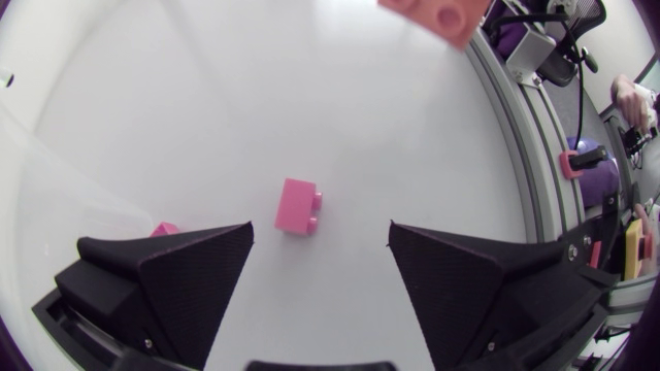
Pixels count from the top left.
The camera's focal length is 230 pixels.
please estimate depth for point (405,223)
In centimeters, please. Write numbers in words. -> sixteen centimetres
Point (273,330) further away than point (457,196)? Answer yes or no. -> no
What is the direct line distance between point (122,183) and point (413,74), in centimeters? Write numbers in words. -> thirty-one centimetres
From the camera's point of view, is point (413,74) or point (211,225) farther away? -> point (413,74)
How far off is point (329,258) from whoever took this picture, in centimeters? Write numbers in words. -> fifteen centimetres
What distance is point (122,183) from the camera at, in centimeters? Write numbers in words. -> seventeen centimetres
What's the distance between point (457,196) and point (273,330), in centimeters? Write numbers in words. -> seventeen centimetres
